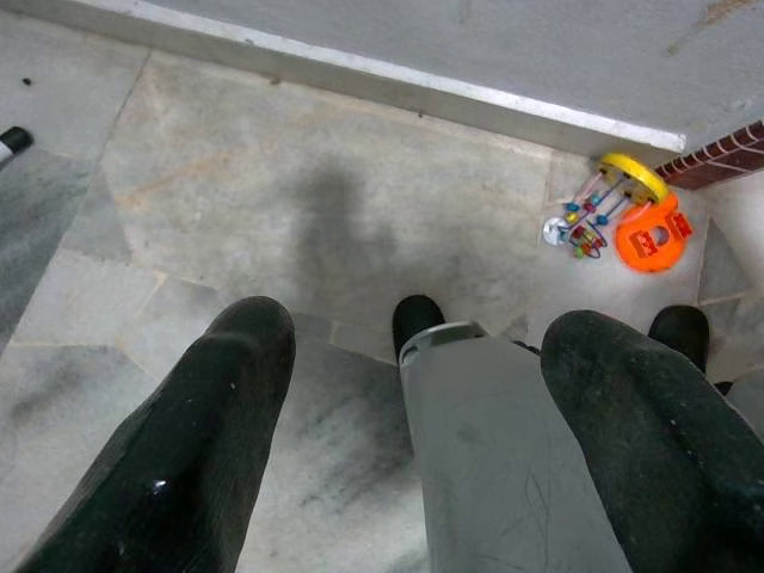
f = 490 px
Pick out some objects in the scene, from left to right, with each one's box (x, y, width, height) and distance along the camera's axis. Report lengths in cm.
1. colorful bead toy: [543, 153, 149, 119]; 60.4 cm
2. orange plastic toy: [615, 193, 77, 79]; 60.4 cm

